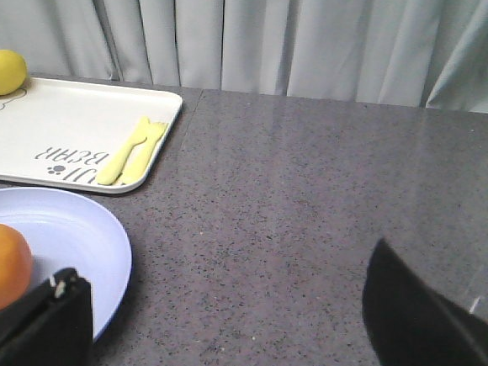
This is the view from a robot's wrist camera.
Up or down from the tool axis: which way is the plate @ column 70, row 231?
down
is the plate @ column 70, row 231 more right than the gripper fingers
no
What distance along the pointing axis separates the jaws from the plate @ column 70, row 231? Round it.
10 inches
